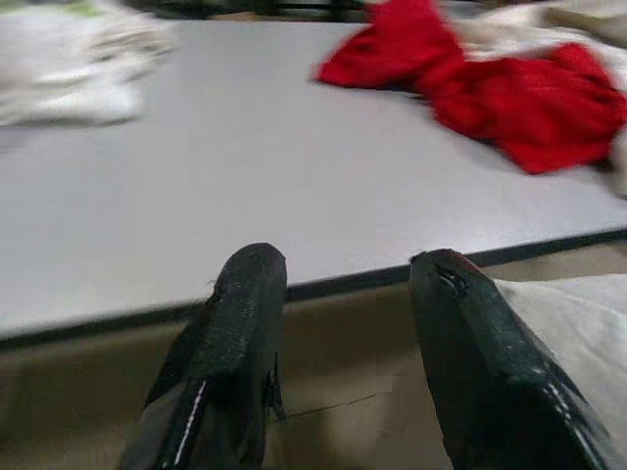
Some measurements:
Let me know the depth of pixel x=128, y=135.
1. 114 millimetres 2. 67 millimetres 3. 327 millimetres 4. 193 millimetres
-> 3. 327 millimetres
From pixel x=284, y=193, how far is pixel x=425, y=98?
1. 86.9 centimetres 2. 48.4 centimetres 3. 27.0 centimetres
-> 3. 27.0 centimetres
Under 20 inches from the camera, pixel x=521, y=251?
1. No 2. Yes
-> 2. Yes
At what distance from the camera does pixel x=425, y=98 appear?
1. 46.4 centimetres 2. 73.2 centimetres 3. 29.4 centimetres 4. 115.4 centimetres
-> 1. 46.4 centimetres
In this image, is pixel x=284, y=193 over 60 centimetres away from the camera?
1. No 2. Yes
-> 1. No
